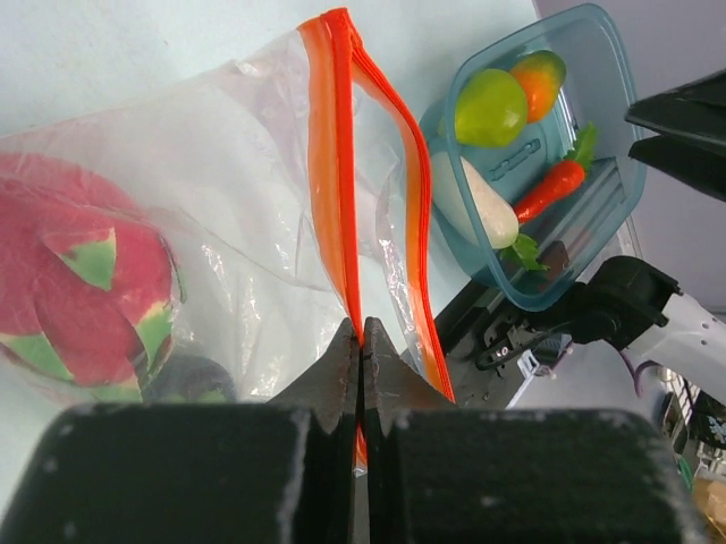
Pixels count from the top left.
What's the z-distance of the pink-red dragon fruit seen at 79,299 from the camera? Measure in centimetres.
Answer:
Approximately 25.0 centimetres.
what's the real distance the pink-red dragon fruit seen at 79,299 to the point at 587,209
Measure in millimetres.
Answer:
Approximately 569 millimetres.
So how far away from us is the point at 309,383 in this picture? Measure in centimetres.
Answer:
Approximately 9.2 centimetres.
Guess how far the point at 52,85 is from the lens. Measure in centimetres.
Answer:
Approximately 26.1 centimetres.
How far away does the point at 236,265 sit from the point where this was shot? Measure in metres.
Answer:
Approximately 0.328 metres.
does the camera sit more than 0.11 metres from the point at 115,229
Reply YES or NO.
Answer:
YES.
